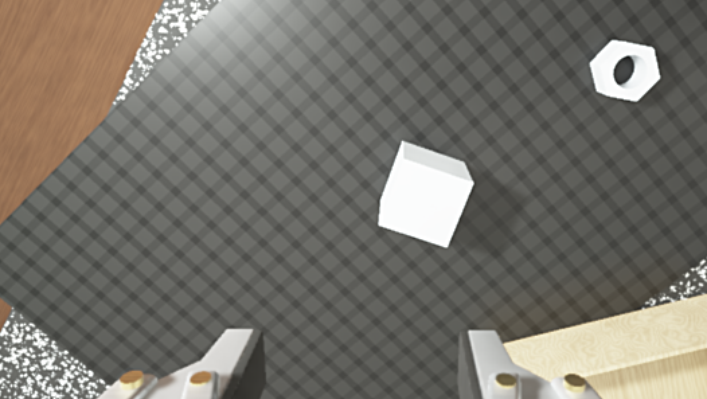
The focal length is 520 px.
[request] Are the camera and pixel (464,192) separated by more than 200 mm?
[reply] Yes.
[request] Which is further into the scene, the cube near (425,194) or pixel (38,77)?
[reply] Pixel (38,77).
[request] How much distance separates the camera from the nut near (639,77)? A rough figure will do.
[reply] 359 mm.
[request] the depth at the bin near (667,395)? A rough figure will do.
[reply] 459 mm.
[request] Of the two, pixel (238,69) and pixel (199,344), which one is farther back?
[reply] Pixel (199,344).
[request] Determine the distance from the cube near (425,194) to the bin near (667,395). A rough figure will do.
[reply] 308 mm.
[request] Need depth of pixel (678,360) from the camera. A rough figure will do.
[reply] 446 mm.
